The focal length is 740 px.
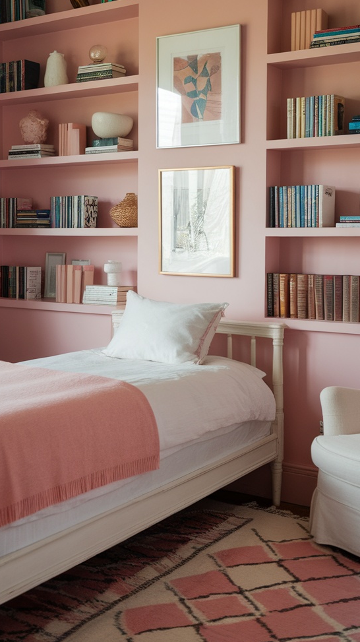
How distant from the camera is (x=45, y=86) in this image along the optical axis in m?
4.19

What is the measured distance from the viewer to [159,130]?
3717 millimetres

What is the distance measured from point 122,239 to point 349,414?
179cm

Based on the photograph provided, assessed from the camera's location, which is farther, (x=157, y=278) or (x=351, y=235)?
(x=157, y=278)

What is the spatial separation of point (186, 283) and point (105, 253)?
2.38 ft

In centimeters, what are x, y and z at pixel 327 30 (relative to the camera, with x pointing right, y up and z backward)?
(65, 128, -322)

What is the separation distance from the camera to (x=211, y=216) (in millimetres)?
3602

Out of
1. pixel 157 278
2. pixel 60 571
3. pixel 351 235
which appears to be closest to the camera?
pixel 60 571

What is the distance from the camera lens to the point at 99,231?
3.98m

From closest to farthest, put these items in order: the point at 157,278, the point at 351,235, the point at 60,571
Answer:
the point at 60,571 → the point at 351,235 → the point at 157,278

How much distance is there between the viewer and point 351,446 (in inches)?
108

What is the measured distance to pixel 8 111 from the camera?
4.58 meters

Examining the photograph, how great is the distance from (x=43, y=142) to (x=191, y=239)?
4.18 feet

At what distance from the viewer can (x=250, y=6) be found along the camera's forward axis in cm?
341

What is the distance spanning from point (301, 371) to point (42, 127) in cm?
210

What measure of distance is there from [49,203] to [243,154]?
4.87ft

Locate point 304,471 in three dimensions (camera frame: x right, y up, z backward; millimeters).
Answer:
(591, -710, -3522)

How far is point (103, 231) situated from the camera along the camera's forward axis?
3965 mm

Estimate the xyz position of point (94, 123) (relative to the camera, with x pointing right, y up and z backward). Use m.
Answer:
(-0.47, 1.08, -3.97)

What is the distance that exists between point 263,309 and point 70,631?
1.73 metres

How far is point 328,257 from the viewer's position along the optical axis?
3.50 meters

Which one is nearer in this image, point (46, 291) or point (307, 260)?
point (307, 260)
